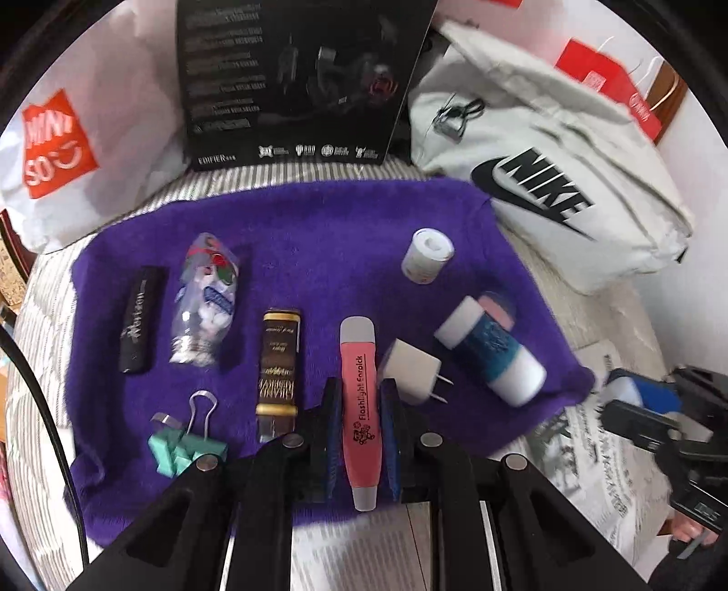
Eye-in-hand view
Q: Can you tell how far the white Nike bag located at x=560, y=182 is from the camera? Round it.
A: approximately 0.19 m
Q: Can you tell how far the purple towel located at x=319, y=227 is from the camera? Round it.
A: approximately 0.21 m
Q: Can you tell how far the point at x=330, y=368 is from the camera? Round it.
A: approximately 0.16 m
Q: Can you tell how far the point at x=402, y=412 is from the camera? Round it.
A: approximately 0.09 m
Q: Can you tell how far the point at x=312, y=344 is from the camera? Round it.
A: approximately 0.17 m
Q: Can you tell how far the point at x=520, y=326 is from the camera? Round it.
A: approximately 0.19 m
